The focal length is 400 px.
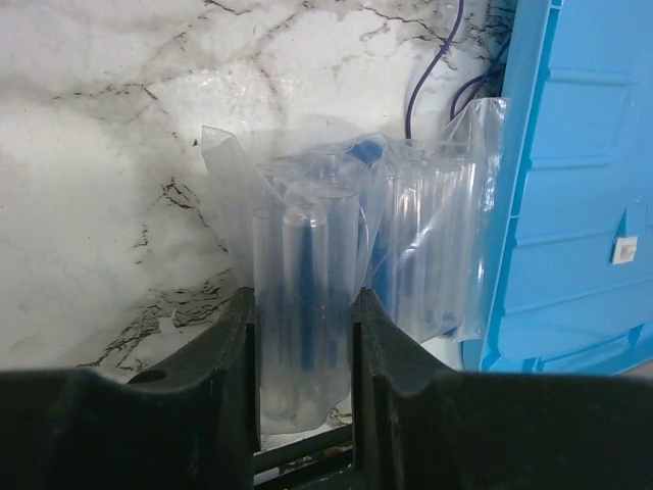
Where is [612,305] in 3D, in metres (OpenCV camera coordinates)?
(0.196, 0.040, 0.273)

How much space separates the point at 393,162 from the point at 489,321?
0.345 ft

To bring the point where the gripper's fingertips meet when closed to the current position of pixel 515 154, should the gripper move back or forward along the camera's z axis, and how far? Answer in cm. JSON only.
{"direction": "forward", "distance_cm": 3.1}

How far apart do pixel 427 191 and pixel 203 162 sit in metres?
0.090

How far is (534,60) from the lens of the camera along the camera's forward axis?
0.569ft

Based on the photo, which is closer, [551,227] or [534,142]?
[534,142]

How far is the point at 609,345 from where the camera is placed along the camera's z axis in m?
0.293

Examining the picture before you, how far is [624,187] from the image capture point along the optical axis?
9.19 inches

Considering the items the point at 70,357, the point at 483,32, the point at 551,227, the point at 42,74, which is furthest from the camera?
the point at 551,227

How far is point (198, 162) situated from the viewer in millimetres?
147

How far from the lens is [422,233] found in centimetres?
17.0

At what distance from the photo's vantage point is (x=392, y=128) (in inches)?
7.18

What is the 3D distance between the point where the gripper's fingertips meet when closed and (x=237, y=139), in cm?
6.7

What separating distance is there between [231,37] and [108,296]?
103mm

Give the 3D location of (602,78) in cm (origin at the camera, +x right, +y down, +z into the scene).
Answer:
(13.7, -8.5, 19.8)

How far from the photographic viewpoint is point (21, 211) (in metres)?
0.126

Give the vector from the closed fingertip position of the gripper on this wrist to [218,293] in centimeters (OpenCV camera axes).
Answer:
(-3.9, -0.1, 1.3)

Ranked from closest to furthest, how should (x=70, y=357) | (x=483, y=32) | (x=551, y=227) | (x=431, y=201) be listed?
(x=70, y=357)
(x=431, y=201)
(x=483, y=32)
(x=551, y=227)

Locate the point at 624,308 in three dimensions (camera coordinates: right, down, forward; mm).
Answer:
(210, 44, 281)

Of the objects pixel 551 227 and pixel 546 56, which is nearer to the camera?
pixel 546 56

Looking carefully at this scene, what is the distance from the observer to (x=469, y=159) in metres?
0.180

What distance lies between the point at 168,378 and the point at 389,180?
111mm

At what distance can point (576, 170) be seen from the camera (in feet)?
0.699

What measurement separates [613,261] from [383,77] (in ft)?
0.642

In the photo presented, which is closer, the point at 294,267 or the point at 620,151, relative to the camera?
the point at 294,267

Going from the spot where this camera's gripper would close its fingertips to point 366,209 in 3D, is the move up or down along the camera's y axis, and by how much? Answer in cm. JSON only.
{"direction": "up", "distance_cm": 3.3}

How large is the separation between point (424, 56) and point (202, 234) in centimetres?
12.7
